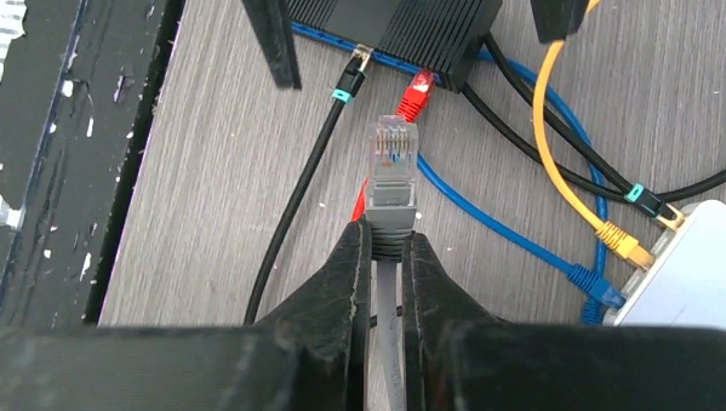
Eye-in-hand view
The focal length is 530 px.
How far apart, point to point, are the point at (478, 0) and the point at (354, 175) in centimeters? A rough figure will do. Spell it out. Thirteen centimetres
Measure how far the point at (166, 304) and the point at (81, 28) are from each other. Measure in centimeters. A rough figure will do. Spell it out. Twenty-one centimetres
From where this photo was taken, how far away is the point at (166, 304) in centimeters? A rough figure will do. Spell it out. Thirty-five centimetres
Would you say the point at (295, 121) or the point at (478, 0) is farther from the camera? The point at (295, 121)
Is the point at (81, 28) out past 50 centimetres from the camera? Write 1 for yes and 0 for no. 0
